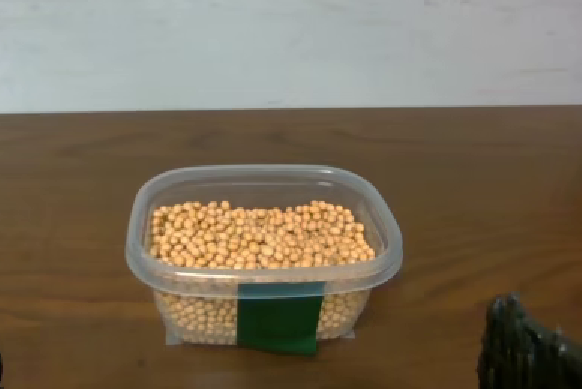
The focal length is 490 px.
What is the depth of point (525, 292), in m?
0.343
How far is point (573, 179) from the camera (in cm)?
47.6
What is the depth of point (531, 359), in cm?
7.6
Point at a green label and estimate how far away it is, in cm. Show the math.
Pixel: (278, 322)
Edge pixels: (239, 315), (318, 319)
Size in pixels = √((318 - 239)² + (319 - 315)²) = 79 px
Actual size ≈ 4.4 cm
Distance from the camera = focal length × actual size / size in pixels = 490 × 4.4 / 79 = 27.3 cm
